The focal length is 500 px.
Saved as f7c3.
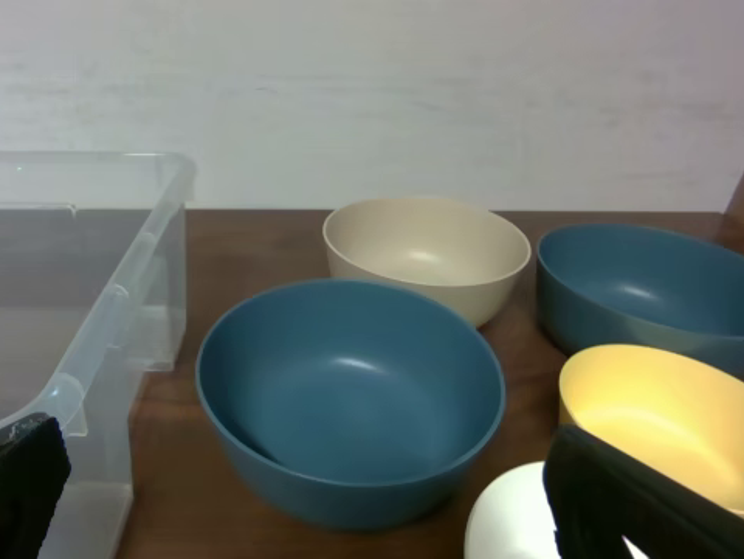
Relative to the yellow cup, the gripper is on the left.
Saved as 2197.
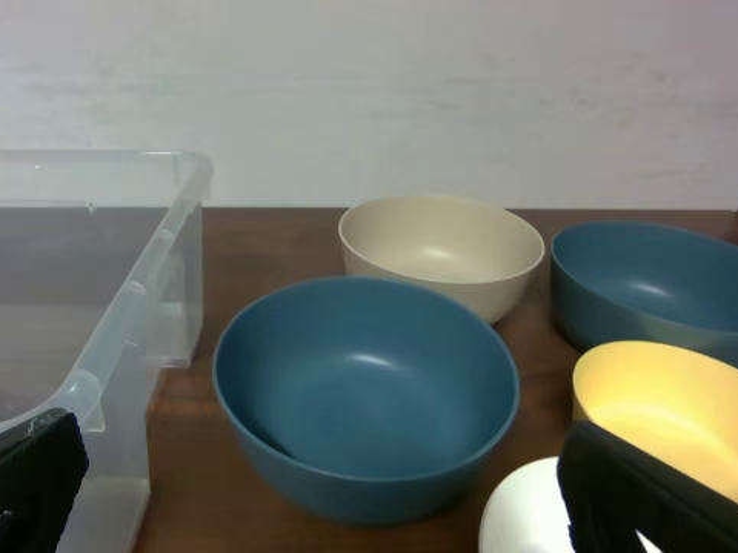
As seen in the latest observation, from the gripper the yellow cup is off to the right.
